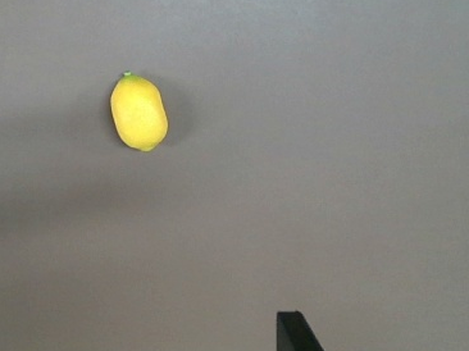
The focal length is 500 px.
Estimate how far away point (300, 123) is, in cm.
60.9
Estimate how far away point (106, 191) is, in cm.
62.7
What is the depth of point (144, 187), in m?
0.63
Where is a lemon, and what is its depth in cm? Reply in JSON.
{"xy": [137, 108], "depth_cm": 54.8}
